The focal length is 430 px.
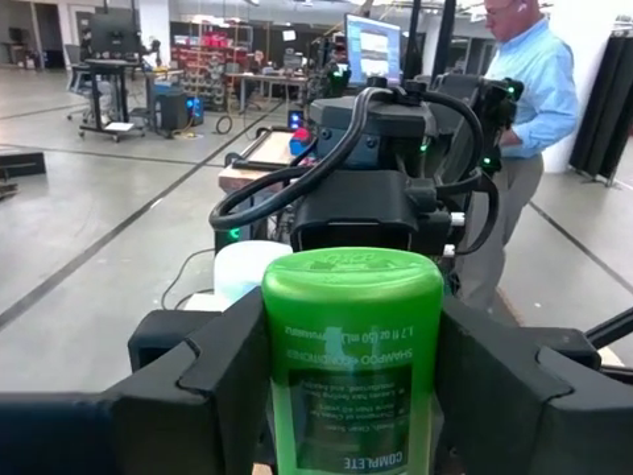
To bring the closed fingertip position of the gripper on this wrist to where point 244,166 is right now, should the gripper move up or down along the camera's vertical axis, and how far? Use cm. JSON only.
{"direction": "up", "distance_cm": 31.0}

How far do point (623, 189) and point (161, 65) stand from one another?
235.88 inches

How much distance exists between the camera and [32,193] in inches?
143.53

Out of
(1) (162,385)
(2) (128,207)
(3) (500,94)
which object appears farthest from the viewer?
(2) (128,207)

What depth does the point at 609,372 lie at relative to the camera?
671 millimetres

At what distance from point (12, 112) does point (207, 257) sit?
4.330 meters

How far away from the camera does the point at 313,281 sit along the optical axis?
0.088 meters

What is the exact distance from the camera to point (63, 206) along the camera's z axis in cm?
343.6

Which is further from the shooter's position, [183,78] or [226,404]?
[183,78]

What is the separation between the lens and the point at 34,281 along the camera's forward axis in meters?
2.421

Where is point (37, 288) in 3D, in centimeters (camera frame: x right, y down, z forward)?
(-156.8, 28.5, 235.2)

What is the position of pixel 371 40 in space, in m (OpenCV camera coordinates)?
(0.363, -1.316, 2.863)

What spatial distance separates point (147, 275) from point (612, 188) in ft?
17.708

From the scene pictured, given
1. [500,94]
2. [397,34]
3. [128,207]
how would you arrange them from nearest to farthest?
[500,94] < [397,34] < [128,207]

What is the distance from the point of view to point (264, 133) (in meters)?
2.434

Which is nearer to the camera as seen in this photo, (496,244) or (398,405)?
(398,405)

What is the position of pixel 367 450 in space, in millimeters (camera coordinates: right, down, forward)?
(11, 45, 89)

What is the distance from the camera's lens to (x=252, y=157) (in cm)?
191.7

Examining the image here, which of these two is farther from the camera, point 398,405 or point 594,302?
point 594,302

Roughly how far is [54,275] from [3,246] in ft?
2.004

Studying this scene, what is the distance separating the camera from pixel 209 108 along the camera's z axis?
608.4cm

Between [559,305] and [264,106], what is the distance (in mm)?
4753

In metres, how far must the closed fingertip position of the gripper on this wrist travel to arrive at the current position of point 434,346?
0.025

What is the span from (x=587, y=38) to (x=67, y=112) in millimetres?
6487

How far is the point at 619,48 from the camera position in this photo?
196.14 inches

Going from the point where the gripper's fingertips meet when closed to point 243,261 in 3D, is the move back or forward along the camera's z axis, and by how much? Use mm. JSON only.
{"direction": "forward", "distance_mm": 389}

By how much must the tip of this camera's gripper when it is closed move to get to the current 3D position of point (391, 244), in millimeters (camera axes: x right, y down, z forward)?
(23, -17, 72)
